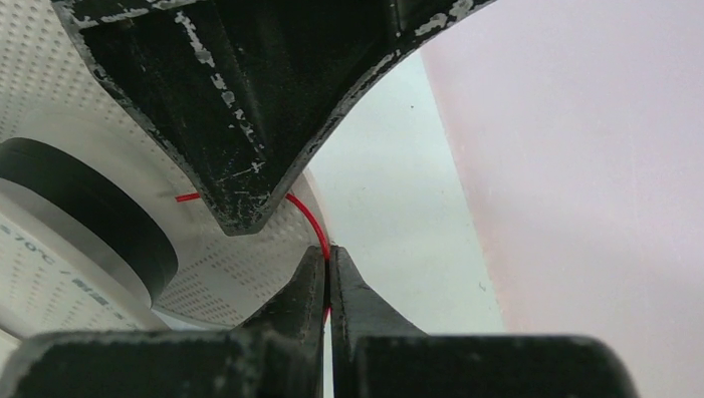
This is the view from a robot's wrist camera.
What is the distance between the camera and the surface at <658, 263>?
48.0 cm
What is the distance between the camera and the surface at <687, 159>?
46.2 cm
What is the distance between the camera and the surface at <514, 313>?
58.6 cm
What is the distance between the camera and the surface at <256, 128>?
10.8 cm
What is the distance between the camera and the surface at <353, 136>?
47.2 cm
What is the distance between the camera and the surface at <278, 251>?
16.5 cm
